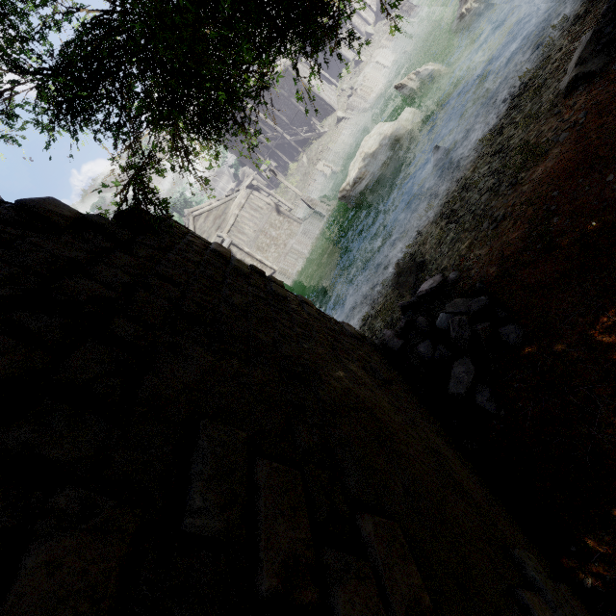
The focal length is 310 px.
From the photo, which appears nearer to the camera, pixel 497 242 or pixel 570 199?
pixel 570 199

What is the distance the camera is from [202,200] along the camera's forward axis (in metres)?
47.3

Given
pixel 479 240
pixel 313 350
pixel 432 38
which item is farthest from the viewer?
pixel 432 38

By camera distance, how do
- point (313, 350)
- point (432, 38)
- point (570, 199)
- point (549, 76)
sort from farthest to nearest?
point (432, 38)
point (549, 76)
point (570, 199)
point (313, 350)

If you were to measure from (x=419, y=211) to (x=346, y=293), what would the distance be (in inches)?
204

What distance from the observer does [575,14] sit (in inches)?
375

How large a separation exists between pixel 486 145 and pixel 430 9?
2782cm

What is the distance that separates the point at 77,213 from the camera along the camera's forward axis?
130 inches

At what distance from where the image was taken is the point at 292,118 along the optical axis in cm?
3638

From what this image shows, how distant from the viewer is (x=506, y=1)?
16.5 metres

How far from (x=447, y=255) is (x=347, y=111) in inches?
1204

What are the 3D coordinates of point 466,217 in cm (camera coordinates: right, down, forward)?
(457, -263, 889)

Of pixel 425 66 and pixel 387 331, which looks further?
pixel 425 66

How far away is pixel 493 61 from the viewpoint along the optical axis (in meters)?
14.8

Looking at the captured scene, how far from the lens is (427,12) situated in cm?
2759

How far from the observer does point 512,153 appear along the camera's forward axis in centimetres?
838

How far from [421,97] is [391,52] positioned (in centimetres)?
1499

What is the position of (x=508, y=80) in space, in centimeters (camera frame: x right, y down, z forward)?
(755, -857, 1159)

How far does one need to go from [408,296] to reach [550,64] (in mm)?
8048

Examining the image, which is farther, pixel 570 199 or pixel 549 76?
pixel 549 76

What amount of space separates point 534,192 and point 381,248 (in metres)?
8.23

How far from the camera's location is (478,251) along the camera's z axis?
7.40 metres

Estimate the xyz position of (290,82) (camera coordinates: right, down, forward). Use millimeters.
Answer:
(-1931, -24481, 33406)
